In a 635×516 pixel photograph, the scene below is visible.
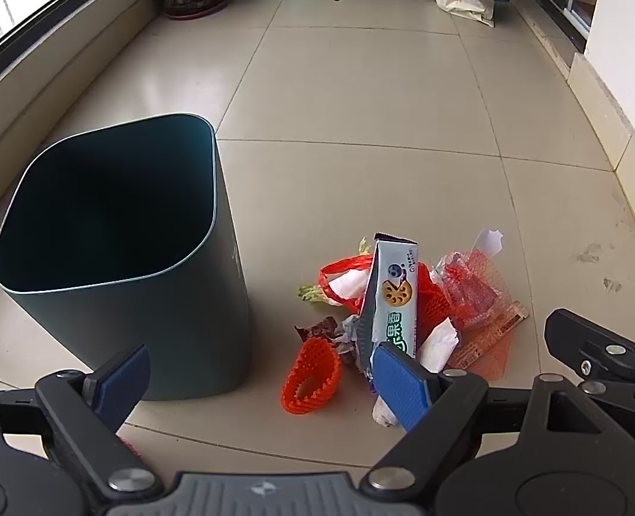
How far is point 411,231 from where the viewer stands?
69.1cm

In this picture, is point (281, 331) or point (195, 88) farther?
point (195, 88)

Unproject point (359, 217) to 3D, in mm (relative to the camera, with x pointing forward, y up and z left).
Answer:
(714, 65, -68)

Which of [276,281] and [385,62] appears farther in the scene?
[385,62]

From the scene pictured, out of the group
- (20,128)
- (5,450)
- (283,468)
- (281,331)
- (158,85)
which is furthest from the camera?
(158,85)

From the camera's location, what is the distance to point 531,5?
4.100ft

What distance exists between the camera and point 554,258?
2.124 ft

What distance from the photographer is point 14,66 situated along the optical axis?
789mm

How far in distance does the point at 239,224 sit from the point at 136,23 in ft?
3.285

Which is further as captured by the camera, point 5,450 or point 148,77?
point 148,77

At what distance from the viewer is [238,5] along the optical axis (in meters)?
1.331

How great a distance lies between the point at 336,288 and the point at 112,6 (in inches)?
45.70

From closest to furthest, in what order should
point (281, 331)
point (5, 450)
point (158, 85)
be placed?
point (5, 450) → point (281, 331) → point (158, 85)

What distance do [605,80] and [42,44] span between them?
1357mm

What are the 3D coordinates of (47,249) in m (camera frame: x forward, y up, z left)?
(0.420, 0.008, 0.293)

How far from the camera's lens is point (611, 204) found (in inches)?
28.06

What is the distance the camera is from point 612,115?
2.479 ft

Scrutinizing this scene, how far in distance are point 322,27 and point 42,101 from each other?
2.641 feet

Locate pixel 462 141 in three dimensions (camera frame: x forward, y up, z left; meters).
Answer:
(0.828, 0.225, -0.292)

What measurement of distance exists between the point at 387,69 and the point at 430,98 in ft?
0.507

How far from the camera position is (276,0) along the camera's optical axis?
1.341 meters

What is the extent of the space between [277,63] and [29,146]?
65.3 centimetres

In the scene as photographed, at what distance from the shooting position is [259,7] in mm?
1301
